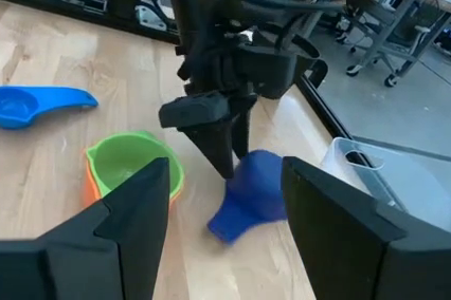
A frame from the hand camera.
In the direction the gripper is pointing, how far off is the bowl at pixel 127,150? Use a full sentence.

For the fingertips to be even with the bowl at pixel 127,150, the arm must advance 180mm.

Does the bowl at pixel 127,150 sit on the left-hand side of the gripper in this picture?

Yes

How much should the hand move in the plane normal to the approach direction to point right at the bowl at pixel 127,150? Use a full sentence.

The alignment correction needed for the bowl at pixel 127,150 in the gripper's own frame is 68mm left and 84mm down.

